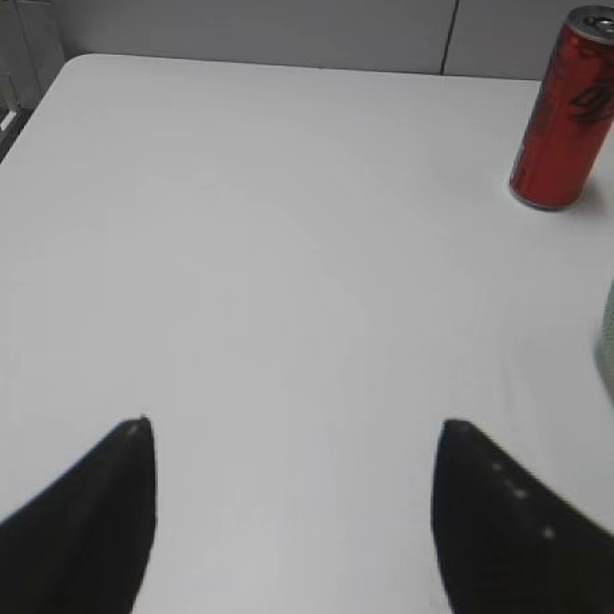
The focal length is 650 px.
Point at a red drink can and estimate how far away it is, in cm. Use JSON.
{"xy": [601, 46], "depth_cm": 42.9}
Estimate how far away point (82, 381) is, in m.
0.417
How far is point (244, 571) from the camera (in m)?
0.340
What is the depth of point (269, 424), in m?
0.398
